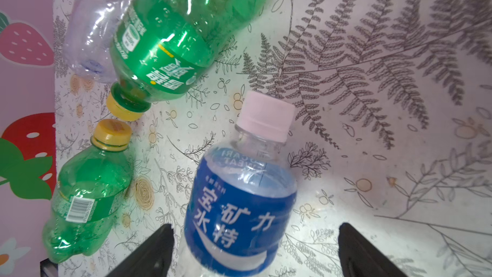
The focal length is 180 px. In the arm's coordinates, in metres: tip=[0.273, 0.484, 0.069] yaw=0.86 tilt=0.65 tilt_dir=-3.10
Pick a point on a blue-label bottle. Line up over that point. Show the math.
Blue-label bottle: at (241, 197)
Spot straight below the gripper: (254, 235)
Offset right in the image ≈ -0.003 m
Offset up in the image ≈ 0.020 m
Image right, in the arm's axes = (cos(yaw), sin(yaw)) = (cos(0.86), sin(0.86)) = (0.652, 0.758)
Image up, in the arm's axes = (-sin(yaw), cos(yaw)) = (-0.758, 0.652)
Move = offset right × image right + offset up × image up = -0.003 × (0.652, 0.758) + 0.020 × (-0.758, 0.652) = (-0.017, 0.011) m
Target = tip + move = (0.273, 0.484) + (-0.017, 0.011) = (0.256, 0.495) m
Distance to move = √((-0.017)² + 0.011²) = 0.02025 m
Lined up already (within 0.02 m)? 0.02025 ≥ 0.02, so no
